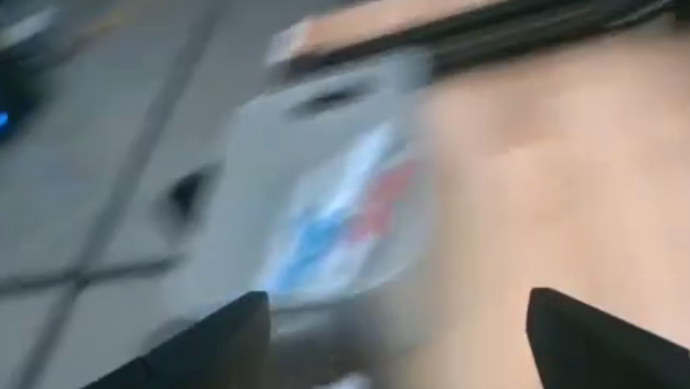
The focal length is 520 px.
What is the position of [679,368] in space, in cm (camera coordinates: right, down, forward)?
(4.5, 2.4, 6.8)

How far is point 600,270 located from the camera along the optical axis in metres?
0.281

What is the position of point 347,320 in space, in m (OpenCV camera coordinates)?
(0.001, 0.066, 0.268)

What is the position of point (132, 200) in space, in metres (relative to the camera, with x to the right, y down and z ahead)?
(-0.876, 0.024, 2.161)

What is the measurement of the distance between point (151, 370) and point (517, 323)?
24.8 cm

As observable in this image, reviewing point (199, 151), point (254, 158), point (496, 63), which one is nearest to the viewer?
point (254, 158)

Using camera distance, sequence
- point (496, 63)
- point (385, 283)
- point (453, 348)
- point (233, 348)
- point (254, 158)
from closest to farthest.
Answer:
point (233, 348) < point (385, 283) < point (453, 348) < point (254, 158) < point (496, 63)

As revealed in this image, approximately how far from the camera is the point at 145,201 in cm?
211.4

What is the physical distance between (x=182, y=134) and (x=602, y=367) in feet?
7.968

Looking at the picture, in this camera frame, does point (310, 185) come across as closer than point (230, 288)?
No

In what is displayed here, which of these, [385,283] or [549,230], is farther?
[549,230]

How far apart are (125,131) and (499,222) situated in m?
2.581

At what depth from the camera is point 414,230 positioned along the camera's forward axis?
251 millimetres

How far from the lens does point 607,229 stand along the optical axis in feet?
0.970

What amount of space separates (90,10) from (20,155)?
170.2 centimetres

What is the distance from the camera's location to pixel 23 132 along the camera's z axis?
312.0 cm

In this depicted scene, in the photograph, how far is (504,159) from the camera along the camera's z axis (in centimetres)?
36.2

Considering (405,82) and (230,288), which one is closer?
(230,288)

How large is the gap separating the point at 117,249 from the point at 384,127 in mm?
1844

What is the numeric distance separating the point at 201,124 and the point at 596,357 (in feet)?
7.857

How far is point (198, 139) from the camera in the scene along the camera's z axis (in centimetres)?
227.3

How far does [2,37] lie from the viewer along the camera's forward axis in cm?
318.8

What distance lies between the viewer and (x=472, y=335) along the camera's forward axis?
0.939 ft
